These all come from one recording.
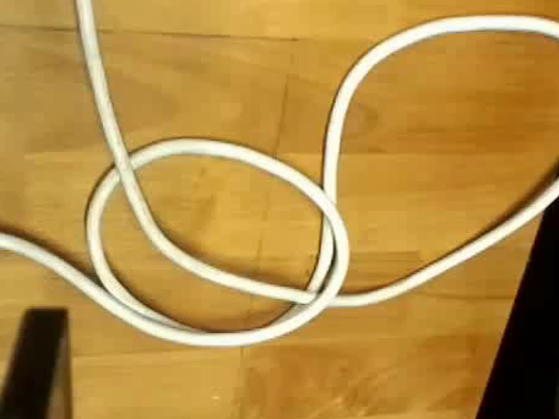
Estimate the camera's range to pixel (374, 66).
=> 23.6 inches
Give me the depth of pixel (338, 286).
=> 25.1 inches
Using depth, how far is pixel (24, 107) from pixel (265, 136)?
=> 6.1 inches
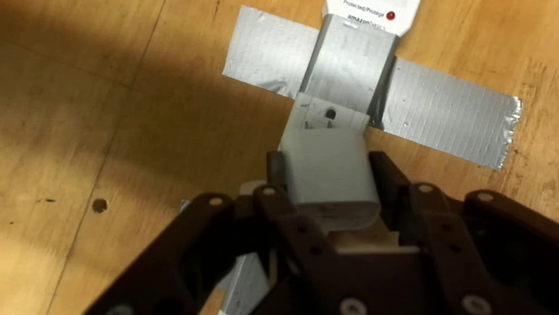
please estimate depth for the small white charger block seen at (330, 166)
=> 6.1 inches
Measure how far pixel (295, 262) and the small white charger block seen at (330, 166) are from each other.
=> 3.2 inches
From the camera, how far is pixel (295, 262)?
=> 3.2 inches
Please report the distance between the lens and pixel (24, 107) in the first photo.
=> 21.0 inches
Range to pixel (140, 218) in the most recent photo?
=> 8.6 inches
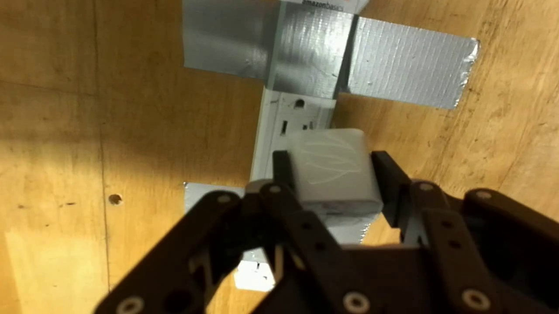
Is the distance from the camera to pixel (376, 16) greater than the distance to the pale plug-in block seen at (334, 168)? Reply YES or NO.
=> YES
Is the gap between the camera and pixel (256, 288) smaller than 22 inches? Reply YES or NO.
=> YES
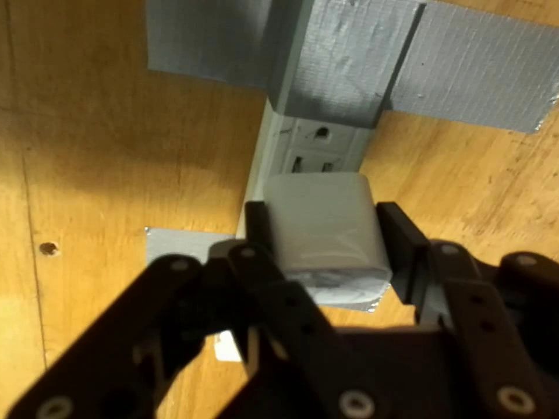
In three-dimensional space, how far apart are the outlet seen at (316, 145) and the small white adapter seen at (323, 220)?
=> 1.4 inches
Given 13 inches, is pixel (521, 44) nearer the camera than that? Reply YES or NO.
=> YES
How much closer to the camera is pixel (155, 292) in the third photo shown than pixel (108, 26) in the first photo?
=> 17.9 inches
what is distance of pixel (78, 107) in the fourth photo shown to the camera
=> 7.2 inches
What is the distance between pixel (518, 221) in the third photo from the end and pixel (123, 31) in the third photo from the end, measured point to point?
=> 9.3 inches
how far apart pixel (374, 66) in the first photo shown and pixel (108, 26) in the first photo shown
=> 6.9 inches
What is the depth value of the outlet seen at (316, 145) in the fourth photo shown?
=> 7.0 inches
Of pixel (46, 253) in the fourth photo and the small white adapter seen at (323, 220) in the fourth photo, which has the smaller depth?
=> the small white adapter seen at (323, 220) in the fourth photo
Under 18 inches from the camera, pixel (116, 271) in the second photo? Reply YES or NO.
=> YES
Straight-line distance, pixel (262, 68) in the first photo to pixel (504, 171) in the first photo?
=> 8.1 inches
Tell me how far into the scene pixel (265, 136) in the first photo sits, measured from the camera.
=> 23.4 inches
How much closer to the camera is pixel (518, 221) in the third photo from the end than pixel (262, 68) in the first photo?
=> 18.4 inches
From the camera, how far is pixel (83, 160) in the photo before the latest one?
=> 9.0 inches
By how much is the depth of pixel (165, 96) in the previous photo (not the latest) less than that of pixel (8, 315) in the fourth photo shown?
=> 1.5 inches
